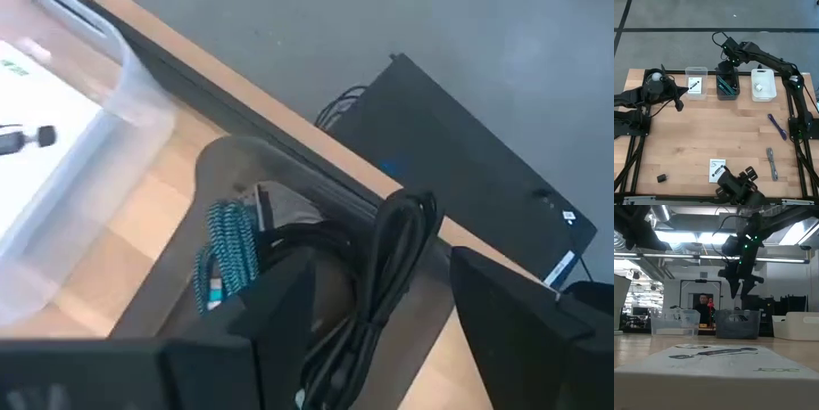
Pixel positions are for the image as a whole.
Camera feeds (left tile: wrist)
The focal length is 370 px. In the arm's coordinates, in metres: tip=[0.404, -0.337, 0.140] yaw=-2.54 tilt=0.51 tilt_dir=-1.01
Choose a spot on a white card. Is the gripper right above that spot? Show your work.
White card: pixel (24, 137)
Where the gripper would land: (349, 261)
Gap right in the picture ≈ -0.202 m
Gap up in the picture ≈ 0.075 m
Picture right, in the arm's axes = (cos(yaw), sin(yaw)) = (cos(-2.54), sin(-2.54)) = (-0.824, -0.566)
Picture up, in the arm's axes = (-sin(yaw), cos(yaw)) = (0.566, -0.824)
Move = gap right × picture right + gap up × picture up = -0.202 × (-0.824, -0.566) + 0.075 × (0.566, -0.824) = (0.209, 0.053) m
New position = tip + move = (0.404, -0.337) + (0.209, 0.053) = (0.613, -0.284) m
Length of the move = √(0.209² + 0.053²) = 0.216 m
Lined up (within 0.02 m)? 0.216 ≥ 0.02, so no
